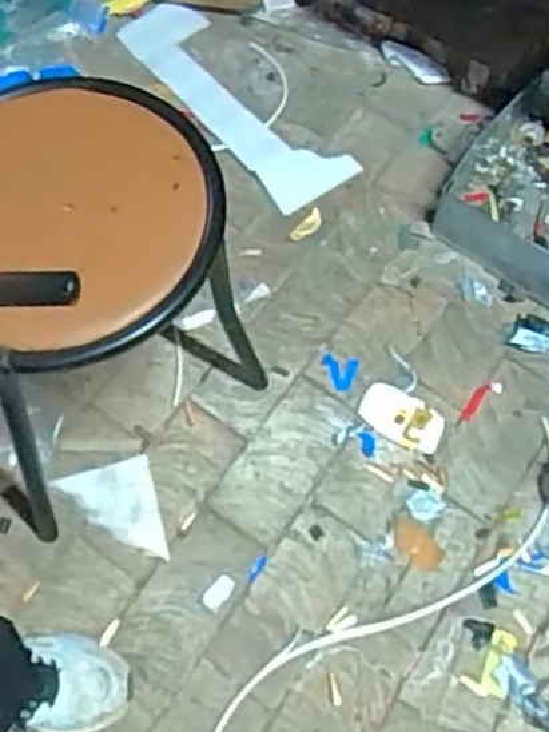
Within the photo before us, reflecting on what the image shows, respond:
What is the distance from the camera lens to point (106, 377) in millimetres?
1385

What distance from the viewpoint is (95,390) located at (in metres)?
1.38

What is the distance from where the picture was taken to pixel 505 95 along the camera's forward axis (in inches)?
60.77

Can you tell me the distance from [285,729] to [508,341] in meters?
0.60

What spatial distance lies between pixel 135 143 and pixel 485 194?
2.146ft

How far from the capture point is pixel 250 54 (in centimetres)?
162.2

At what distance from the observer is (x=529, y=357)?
140.2 cm

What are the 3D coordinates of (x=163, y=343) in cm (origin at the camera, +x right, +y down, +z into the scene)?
(-16.2, -3.5, 140.3)

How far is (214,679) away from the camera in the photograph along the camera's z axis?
48.56 inches

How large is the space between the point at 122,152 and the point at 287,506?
534 mm

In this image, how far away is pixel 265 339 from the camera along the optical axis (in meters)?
1.42

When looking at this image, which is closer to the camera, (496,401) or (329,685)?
(329,685)

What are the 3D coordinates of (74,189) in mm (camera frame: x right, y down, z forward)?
(-223, -197, 1039)

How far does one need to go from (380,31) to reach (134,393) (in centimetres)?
76.0

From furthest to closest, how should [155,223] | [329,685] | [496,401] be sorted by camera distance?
[496,401] > [329,685] > [155,223]

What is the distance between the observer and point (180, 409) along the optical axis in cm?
137.3

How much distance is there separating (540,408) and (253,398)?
0.40 meters

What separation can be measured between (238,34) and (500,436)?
2.721 feet

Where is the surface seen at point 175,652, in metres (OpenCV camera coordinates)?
(-0.123, 0.346, 1.247)

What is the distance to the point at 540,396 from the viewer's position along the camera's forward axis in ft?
4.54

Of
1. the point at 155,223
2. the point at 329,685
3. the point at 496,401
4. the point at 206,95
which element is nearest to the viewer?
the point at 155,223

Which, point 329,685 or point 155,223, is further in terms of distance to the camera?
point 329,685

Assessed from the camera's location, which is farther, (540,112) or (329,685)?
(540,112)
